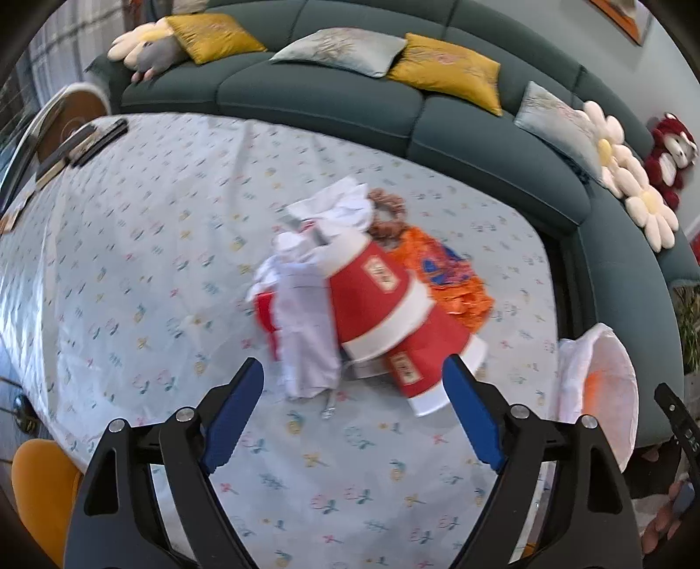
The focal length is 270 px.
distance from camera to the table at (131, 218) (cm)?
27.3
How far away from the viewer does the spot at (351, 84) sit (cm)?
68.6
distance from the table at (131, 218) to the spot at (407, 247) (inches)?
14.6
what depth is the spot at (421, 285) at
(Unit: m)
0.221
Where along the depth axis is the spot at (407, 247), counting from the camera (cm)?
28.9
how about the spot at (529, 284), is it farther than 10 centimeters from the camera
Yes.
